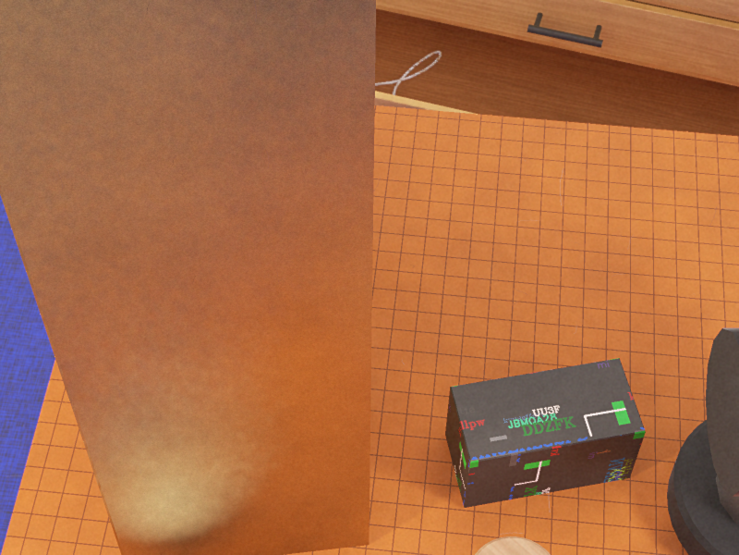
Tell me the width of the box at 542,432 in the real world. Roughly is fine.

It's about 9 cm across.

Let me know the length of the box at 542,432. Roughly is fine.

14 cm.

